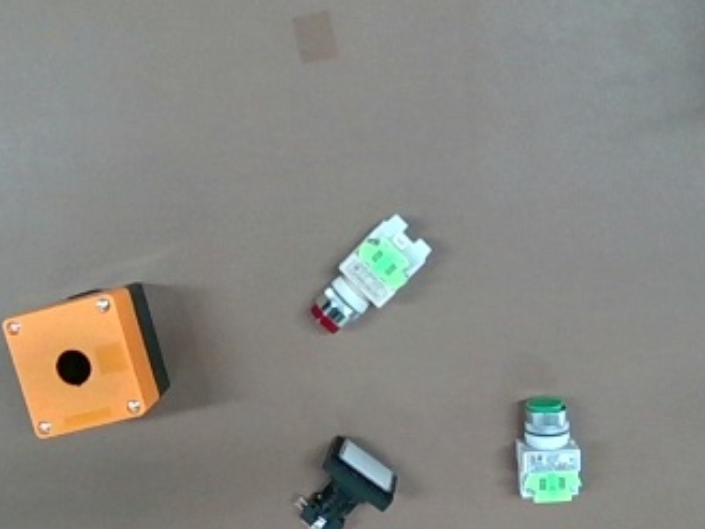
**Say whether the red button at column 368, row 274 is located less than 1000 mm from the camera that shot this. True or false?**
True

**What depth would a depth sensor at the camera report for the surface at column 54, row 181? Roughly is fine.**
546 mm

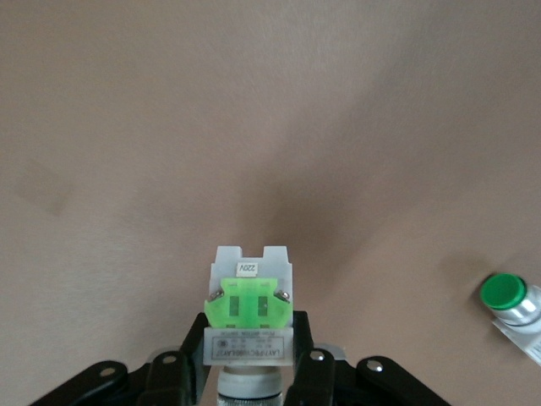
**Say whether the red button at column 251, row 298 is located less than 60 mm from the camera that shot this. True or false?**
False

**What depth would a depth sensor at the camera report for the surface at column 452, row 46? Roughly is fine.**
176 mm

